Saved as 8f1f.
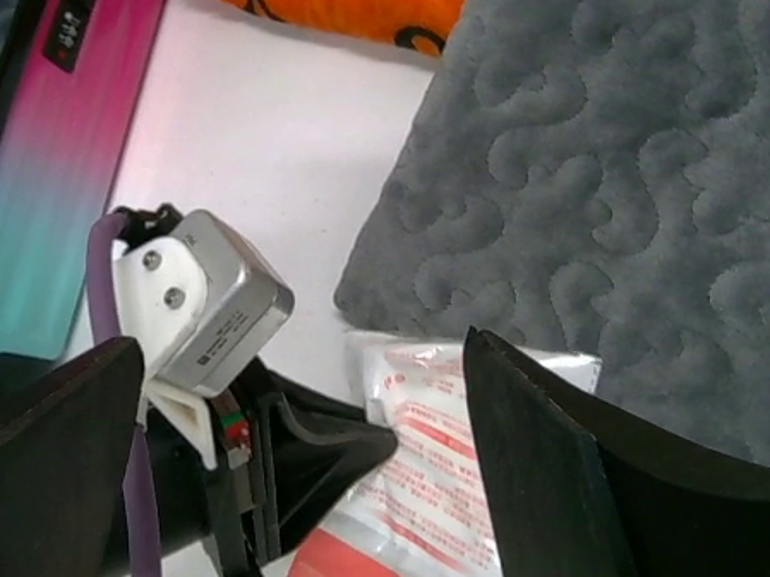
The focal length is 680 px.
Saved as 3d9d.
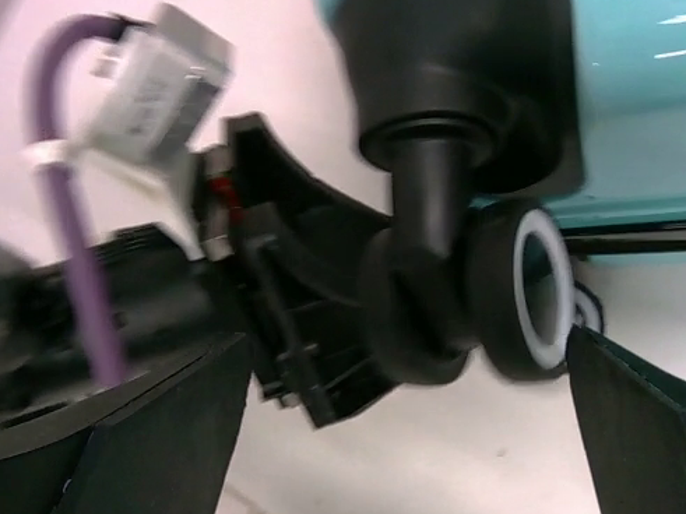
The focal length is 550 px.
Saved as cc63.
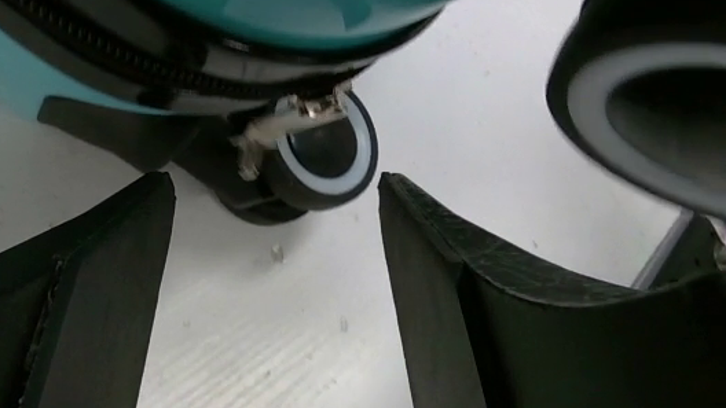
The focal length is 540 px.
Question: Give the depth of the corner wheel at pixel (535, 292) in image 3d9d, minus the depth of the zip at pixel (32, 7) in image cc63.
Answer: 89 millimetres

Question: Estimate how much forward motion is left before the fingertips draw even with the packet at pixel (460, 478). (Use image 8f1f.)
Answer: Around 35 millimetres

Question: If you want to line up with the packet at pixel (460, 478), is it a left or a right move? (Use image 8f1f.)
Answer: Right

